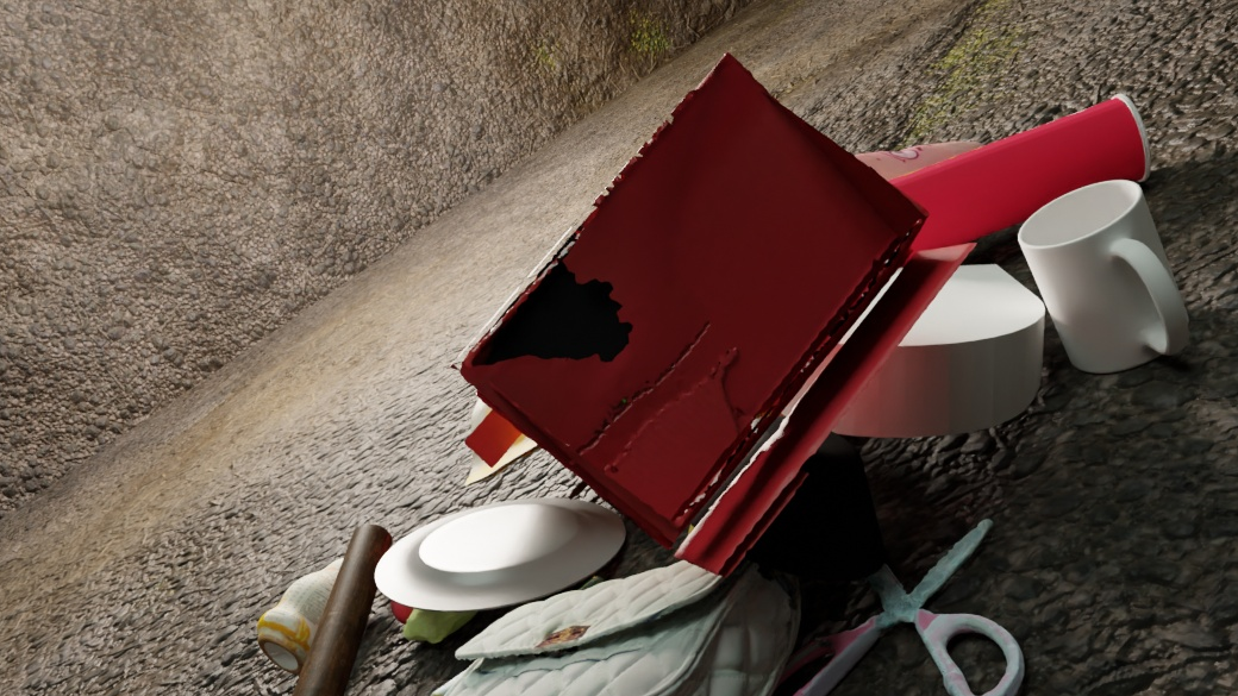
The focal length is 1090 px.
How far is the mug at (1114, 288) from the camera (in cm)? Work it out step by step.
Opposite edges: (1073, 190), (1138, 366)
Real size ≈ 11.0 cm
Size in the image = √((1138 - 1073)² + (366 - 190)²) = 188 px
Depth = focal length · real size / size in the image = 1090 · 11.0 / 188 = 63.8 cm
